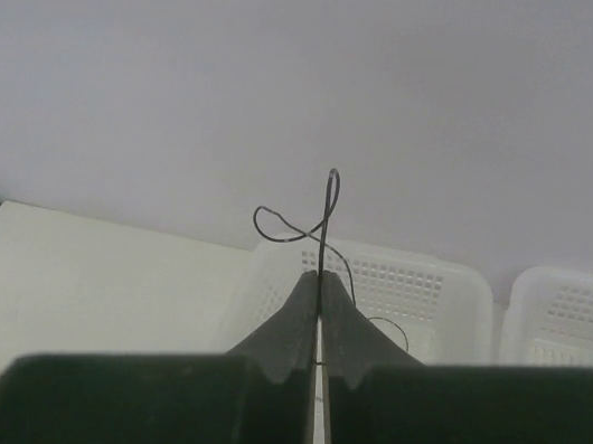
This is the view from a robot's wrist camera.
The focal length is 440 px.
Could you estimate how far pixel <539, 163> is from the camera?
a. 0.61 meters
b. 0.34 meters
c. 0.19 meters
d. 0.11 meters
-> b.
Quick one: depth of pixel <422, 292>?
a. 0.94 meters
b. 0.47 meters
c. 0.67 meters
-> b.
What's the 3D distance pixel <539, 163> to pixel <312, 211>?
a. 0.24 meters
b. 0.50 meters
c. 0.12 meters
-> a.
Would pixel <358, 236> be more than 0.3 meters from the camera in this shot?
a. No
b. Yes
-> b.
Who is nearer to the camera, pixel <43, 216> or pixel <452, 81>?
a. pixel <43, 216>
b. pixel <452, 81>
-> b.
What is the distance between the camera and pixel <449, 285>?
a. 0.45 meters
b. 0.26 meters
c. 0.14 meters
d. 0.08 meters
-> a.
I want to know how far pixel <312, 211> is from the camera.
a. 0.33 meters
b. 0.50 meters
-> b.
